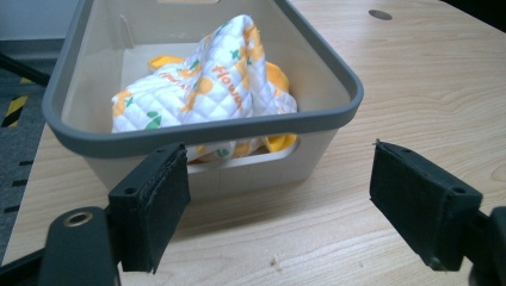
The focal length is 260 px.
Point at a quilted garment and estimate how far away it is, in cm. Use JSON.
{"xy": [213, 87], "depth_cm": 15.7}
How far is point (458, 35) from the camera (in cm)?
50.6
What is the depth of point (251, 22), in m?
0.187
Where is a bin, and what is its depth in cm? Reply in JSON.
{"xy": [123, 31], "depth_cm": 31.5}
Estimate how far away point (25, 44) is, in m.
1.241
